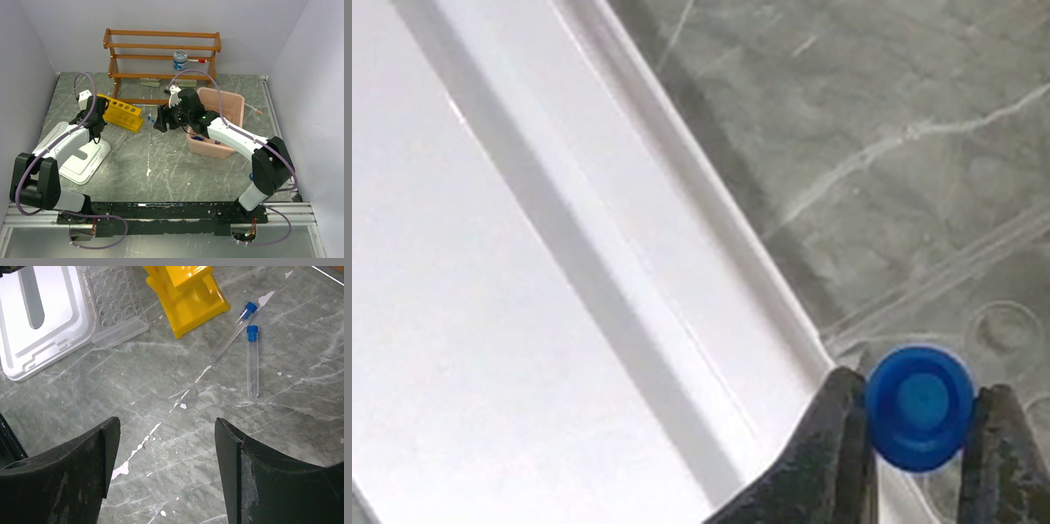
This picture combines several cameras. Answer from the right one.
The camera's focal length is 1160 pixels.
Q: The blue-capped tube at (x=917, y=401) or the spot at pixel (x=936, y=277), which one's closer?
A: blue-capped tube at (x=917, y=401)
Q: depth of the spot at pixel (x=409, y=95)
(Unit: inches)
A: 9.8
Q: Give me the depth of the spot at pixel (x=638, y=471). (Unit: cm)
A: 23.5
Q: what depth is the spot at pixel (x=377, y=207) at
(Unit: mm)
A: 249
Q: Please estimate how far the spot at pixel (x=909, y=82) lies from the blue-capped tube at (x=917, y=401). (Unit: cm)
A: 12.2
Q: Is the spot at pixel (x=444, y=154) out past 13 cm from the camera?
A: Yep.
